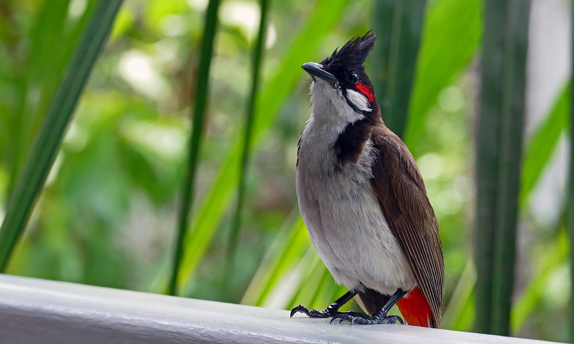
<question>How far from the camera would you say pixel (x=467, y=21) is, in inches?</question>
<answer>Estimated at 15 in.</answer>
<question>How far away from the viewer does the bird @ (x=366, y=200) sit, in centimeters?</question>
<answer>About 34 cm.</answer>
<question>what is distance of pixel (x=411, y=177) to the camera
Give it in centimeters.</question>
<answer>I'd say 35 cm.</answer>
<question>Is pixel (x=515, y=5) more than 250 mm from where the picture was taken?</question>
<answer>Yes</answer>
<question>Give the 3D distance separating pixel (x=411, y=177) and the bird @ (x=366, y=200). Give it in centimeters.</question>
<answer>2 cm</answer>
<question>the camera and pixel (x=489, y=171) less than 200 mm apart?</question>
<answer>No</answer>
